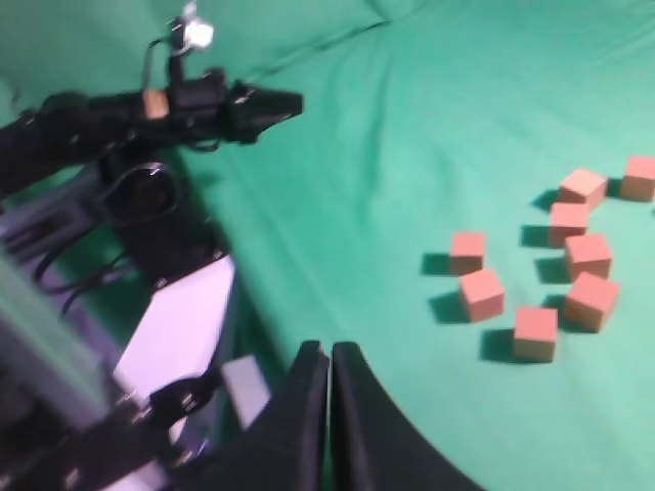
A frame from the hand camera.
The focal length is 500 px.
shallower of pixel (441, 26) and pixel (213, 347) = pixel (213, 347)
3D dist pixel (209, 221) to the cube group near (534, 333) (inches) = 15.6
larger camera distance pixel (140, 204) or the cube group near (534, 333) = pixel (140, 204)
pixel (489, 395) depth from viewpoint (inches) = 15.4
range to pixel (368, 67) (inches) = 33.9
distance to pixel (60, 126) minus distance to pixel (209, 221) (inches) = -6.0
